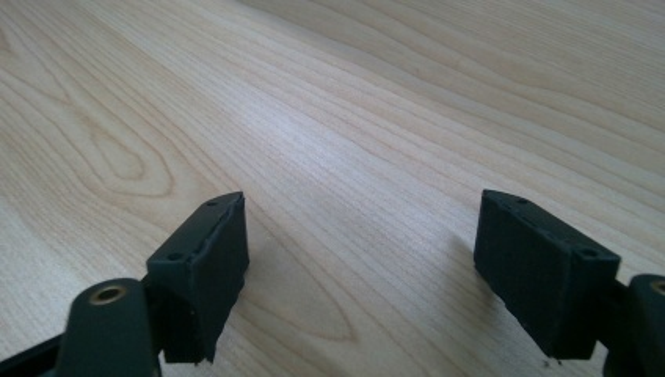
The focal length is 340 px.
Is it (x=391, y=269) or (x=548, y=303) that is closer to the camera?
(x=548, y=303)

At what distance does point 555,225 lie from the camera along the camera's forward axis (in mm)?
71

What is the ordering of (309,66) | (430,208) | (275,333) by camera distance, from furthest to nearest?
(309,66), (430,208), (275,333)

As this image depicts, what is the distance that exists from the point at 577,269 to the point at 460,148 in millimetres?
76

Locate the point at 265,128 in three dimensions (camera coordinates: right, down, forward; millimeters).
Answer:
(-26, -24, 135)

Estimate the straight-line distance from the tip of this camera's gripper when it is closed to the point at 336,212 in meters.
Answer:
0.009

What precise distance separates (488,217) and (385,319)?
4.2 centimetres

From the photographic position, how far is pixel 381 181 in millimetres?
123

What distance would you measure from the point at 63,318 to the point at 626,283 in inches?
6.56

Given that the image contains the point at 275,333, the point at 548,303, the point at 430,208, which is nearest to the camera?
the point at 548,303

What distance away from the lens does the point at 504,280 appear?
3.15 inches

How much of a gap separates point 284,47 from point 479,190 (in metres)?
0.11

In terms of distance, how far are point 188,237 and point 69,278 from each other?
0.222 ft

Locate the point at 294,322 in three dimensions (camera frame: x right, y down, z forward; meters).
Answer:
(-0.011, 0.039, 0.099)

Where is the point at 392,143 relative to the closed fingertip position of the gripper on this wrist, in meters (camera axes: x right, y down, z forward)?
(0.015, -0.024, 0.019)

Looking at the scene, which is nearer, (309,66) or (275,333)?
(275,333)

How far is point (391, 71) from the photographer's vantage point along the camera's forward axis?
0.15 meters

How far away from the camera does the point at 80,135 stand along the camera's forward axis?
0.435ft

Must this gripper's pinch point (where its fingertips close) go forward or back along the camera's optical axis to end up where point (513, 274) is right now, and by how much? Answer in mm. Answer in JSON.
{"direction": "back", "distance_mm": 36}

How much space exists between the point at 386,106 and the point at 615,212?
90 mm

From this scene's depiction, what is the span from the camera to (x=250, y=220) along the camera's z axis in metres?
0.12

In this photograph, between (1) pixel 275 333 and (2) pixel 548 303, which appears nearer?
(2) pixel 548 303

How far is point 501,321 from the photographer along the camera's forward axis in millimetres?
99

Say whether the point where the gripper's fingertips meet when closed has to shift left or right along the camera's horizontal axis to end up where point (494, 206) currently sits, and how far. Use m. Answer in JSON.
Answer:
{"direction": "right", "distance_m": 0.031}

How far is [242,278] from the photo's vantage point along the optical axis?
94mm

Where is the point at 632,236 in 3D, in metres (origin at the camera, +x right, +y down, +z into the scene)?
(0.100, 0.016, 0.113)

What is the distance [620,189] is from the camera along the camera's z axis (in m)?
0.12
